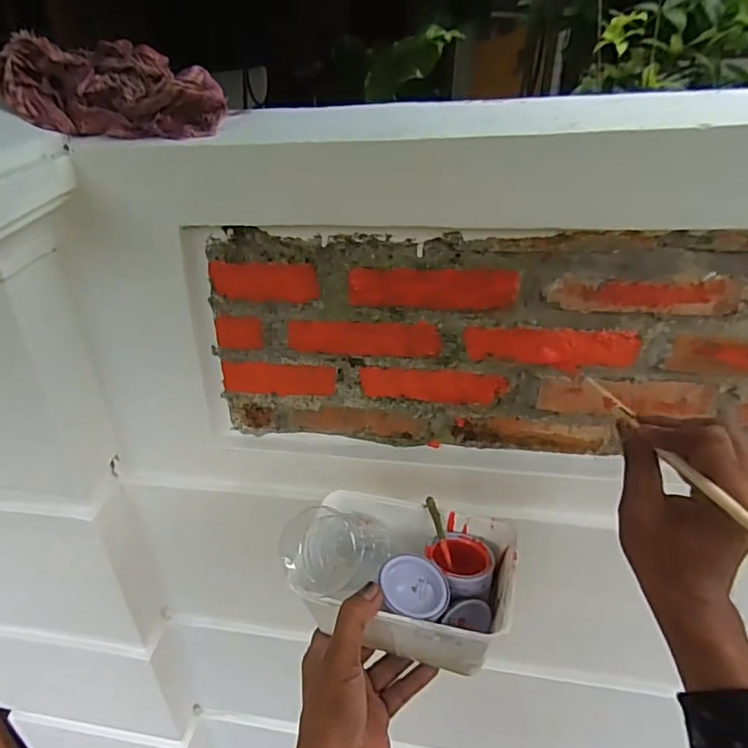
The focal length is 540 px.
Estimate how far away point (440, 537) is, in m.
0.478
